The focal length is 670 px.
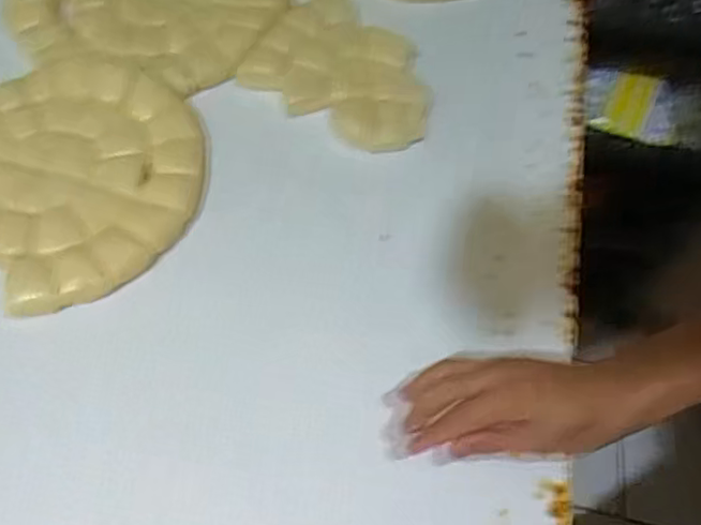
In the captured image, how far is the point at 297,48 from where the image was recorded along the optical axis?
2.342 ft

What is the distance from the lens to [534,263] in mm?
630

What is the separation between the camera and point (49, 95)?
64.1 cm

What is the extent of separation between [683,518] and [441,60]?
963 mm

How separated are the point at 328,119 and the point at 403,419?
0.999 feet

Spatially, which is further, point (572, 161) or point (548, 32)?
point (548, 32)

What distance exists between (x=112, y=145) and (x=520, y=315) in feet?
1.32

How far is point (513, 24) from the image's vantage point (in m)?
0.79

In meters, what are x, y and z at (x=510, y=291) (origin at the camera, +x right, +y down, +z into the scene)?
(0.134, 0.025, 0.610)

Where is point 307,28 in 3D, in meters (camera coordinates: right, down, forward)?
(-0.051, -0.255, 0.726)

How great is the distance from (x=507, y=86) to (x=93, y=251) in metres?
0.46

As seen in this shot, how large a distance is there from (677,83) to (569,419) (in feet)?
2.71

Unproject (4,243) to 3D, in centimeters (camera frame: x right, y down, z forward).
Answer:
(-30.6, -1.7, 55.4)

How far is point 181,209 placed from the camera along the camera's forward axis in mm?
595

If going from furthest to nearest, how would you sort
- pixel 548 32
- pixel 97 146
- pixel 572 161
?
pixel 548 32 → pixel 572 161 → pixel 97 146

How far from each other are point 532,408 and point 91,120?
0.47 metres

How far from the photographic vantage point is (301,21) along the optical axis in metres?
0.73

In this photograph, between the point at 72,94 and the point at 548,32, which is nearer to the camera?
the point at 72,94

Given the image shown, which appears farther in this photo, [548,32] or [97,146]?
[548,32]

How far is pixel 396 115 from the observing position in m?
0.68

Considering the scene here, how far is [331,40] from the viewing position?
72.6 cm

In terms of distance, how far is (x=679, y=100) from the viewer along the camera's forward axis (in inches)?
44.59

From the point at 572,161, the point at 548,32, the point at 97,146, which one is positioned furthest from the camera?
the point at 548,32
